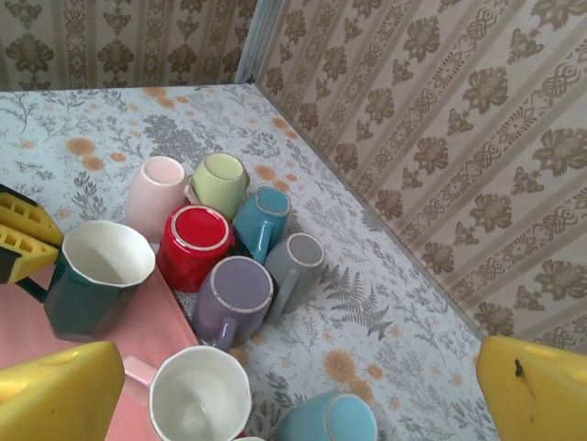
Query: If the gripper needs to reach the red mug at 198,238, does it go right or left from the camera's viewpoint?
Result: left
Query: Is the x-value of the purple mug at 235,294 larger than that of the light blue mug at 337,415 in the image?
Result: no
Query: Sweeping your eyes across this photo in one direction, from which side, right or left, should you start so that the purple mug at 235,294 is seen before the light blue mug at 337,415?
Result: left
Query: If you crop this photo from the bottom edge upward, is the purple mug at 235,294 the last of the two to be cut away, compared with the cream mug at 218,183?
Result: no
